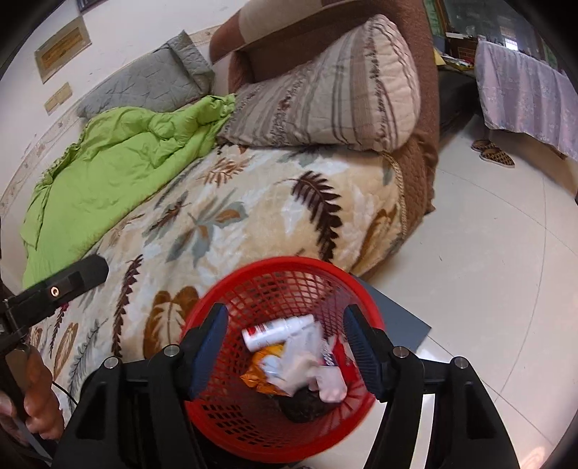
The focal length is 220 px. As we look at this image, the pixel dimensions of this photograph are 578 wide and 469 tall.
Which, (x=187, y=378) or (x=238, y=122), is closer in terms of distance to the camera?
(x=187, y=378)

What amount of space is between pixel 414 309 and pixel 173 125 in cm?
96.5

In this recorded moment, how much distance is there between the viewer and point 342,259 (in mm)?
345

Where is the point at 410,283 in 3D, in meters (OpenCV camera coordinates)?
(0.390, 0.106, 0.610)

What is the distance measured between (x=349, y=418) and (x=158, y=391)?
5.94 inches

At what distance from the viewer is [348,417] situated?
13.5 centimetres

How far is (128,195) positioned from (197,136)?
0.31m

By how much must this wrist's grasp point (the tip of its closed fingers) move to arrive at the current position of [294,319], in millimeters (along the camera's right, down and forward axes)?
(11, 62, 169)

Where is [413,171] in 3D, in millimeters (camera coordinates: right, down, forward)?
(253, -155, 367)

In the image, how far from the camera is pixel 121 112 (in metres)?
0.59

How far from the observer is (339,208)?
1.029 ft

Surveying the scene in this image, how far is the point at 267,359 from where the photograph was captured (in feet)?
0.84

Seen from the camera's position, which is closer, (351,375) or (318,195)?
(351,375)

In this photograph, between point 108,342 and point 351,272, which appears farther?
point 351,272

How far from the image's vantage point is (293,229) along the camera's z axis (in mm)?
302

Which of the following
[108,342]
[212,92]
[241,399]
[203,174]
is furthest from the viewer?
[212,92]

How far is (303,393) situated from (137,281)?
0.32 meters

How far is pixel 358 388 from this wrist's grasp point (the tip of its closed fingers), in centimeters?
13.9

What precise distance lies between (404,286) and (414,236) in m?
0.21

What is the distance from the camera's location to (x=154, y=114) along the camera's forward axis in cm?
62.5

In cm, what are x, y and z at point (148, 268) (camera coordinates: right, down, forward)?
(-24.2, 3.3, 33.8)

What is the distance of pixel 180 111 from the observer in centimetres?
70.1

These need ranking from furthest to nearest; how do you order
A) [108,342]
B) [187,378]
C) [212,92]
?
[212,92]
[108,342]
[187,378]

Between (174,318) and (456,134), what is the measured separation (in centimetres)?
182.1

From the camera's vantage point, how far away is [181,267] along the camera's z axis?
0.31 metres

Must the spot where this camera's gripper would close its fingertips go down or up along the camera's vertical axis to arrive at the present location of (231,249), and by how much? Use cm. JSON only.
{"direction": "up", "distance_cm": 3.6}

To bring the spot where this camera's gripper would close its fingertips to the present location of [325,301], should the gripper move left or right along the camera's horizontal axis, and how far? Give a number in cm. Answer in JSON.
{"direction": "right", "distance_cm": 4.7}
